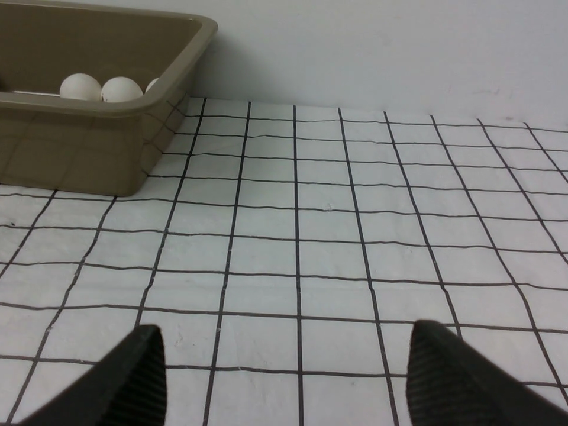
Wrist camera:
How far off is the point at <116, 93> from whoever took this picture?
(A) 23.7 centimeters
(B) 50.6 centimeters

B

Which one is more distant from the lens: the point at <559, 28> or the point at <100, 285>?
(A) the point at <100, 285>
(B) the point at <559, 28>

B

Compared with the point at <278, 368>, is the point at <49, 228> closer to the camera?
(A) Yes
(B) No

B

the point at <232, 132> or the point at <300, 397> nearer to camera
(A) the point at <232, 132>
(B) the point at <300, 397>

B

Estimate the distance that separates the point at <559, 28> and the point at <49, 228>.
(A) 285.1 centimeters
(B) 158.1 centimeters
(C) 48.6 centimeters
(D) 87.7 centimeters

C

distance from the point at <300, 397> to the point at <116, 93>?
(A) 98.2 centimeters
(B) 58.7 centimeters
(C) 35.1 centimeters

C

